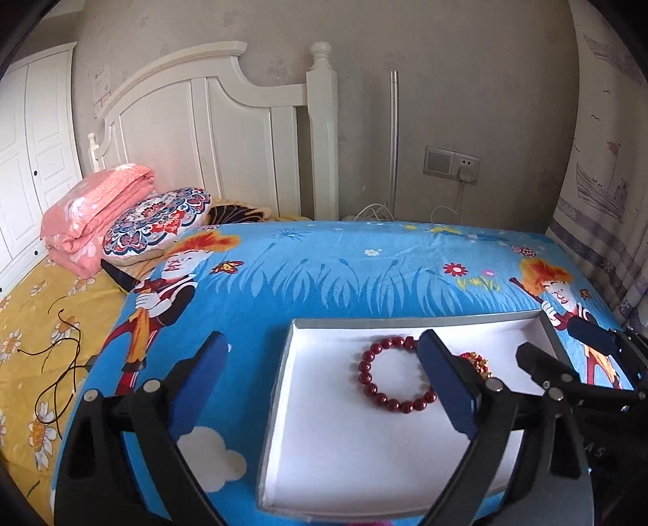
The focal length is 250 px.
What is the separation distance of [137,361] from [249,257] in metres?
0.21

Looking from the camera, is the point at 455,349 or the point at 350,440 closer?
the point at 350,440

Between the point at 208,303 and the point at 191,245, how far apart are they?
0.16m

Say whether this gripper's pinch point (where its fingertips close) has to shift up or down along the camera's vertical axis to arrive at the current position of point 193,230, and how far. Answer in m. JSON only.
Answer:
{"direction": "up", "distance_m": 0.107}

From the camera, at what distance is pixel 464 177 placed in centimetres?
63.6

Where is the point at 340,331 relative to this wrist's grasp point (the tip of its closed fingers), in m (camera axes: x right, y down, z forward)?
(0.017, 0.026, 0.099)

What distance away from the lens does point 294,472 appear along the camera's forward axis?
13.8cm

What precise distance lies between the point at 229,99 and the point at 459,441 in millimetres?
946

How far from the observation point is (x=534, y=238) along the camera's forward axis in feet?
1.34

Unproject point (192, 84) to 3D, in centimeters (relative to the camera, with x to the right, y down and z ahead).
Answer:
(-46.4, -64.7, 62.1)

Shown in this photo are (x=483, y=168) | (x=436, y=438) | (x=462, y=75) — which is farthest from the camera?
(x=483, y=168)

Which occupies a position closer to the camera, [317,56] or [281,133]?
[317,56]

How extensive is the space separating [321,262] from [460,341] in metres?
0.21

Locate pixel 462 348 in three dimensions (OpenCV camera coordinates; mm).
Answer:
(139, 82, 212)

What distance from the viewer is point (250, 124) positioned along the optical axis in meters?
0.68

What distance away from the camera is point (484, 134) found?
544mm

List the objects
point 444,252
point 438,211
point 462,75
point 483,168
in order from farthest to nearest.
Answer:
point 438,211, point 483,168, point 462,75, point 444,252

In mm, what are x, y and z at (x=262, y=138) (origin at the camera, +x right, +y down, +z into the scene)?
(-191, -405, 701)

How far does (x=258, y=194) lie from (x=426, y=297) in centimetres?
70.0

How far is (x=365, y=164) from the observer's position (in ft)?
2.33

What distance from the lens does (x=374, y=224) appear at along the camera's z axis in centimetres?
43.0

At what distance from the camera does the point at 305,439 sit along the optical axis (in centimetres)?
16.1

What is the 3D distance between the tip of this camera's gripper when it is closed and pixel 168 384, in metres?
0.08

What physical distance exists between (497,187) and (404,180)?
1.019 ft

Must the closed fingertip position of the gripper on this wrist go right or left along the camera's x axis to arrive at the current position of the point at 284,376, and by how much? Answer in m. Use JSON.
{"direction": "left", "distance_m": 0.031}

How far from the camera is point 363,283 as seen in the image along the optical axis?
31.4 centimetres

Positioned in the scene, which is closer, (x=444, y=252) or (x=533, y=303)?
(x=533, y=303)
